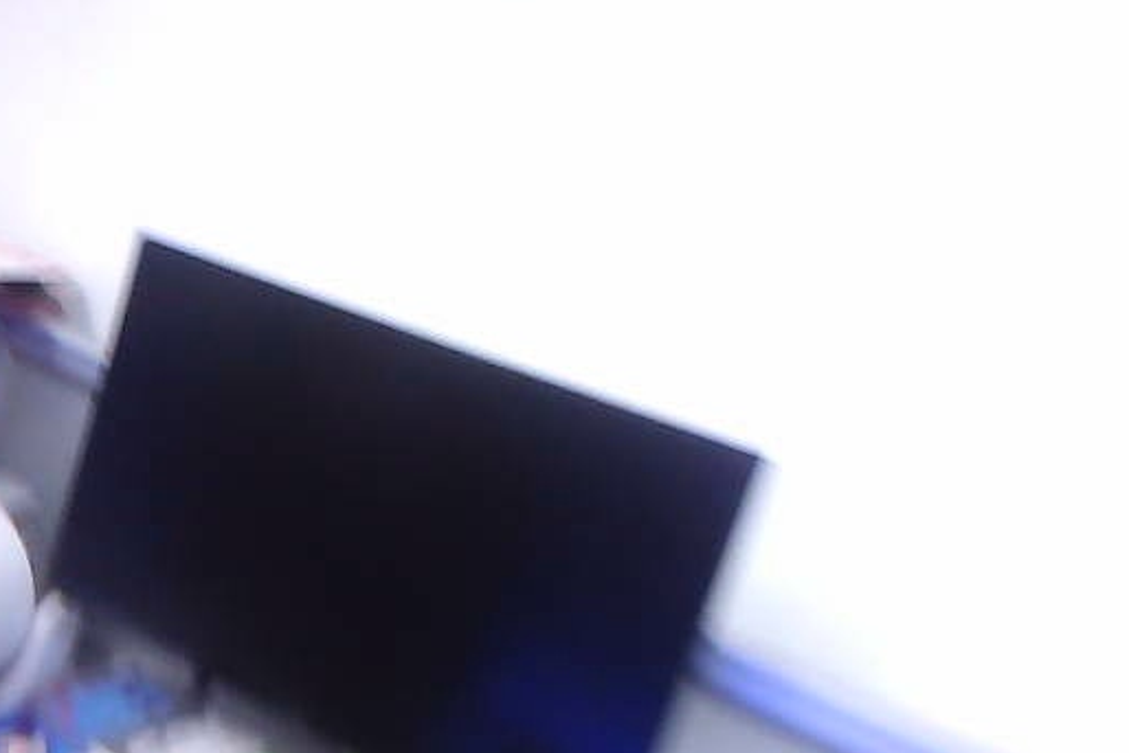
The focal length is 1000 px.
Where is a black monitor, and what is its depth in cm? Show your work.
Position in the image: (394, 571)
Opposite edges: (313, 733), (453, 349)
Apparent size = √((453 - 313)² + (733 - 349)²) = 409 px
True size ≈ 29.8 cm
Distance = focal length · true size / apparent size = 1000 · 29.8 / 409 = 72.9 cm
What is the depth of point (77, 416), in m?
0.952
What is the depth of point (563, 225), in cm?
75.8
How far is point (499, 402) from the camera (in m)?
0.667
